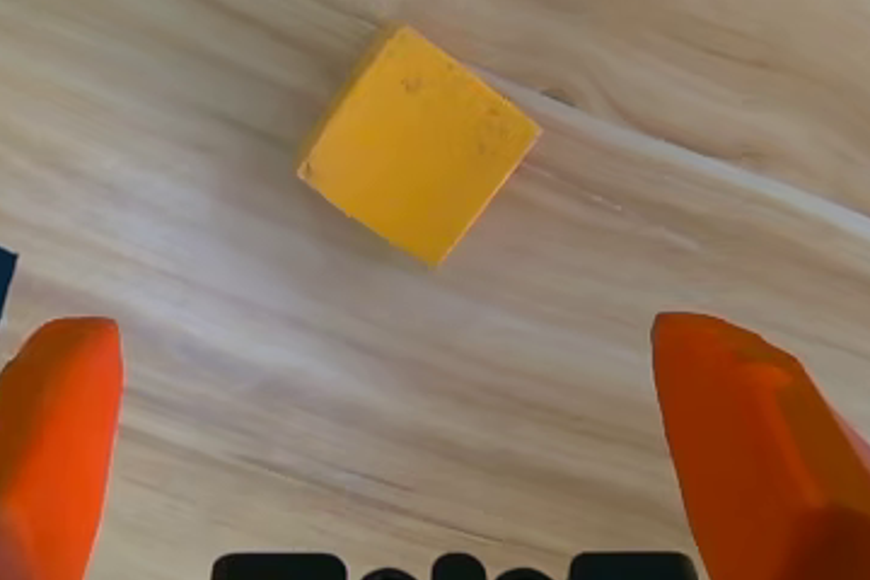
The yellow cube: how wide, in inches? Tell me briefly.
The estimated width of the yellow cube is 1.6 inches.
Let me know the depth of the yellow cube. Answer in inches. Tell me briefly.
Measured from the camera, the yellow cube is 8.1 inches away.
